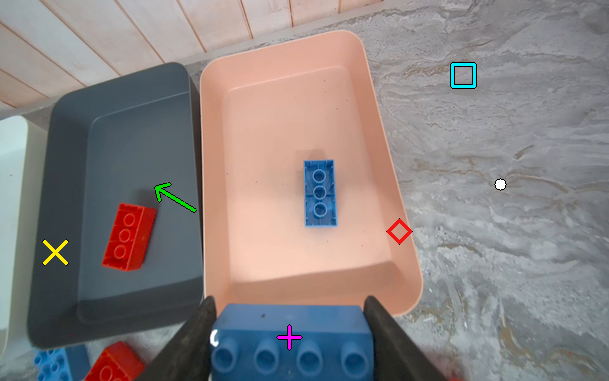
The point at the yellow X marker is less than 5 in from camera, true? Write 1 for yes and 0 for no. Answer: 0
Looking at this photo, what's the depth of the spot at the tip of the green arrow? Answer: 10.4 in
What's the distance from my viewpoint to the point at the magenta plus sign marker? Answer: 3.1 in
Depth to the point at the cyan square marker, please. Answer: 9.8 in
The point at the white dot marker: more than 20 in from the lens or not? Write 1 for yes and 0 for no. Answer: 0
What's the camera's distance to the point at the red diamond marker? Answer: 7.7 in
